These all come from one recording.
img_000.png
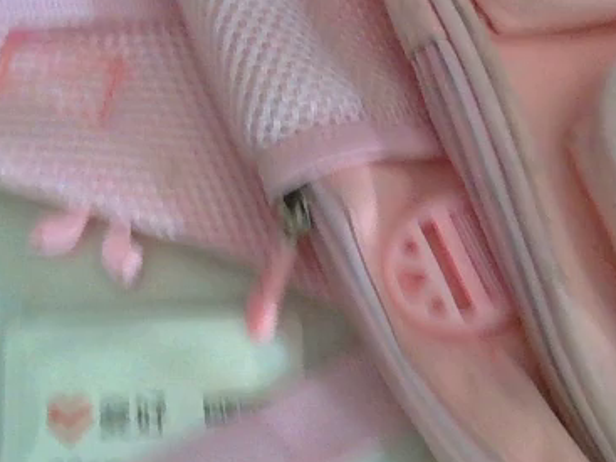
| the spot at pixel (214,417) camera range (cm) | 16.7 |
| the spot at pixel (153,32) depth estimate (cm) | 18.4 |
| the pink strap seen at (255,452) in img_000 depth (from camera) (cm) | 16.8 |
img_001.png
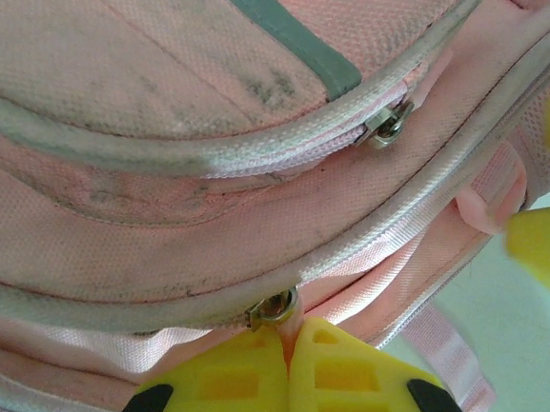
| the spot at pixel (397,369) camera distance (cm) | 6.7 |
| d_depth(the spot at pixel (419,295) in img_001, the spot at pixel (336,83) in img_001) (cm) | 7.2 |
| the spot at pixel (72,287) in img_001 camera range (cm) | 7.5 |
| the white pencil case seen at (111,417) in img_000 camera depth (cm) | 16.2 |
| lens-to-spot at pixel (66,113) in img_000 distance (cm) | 17.8 |
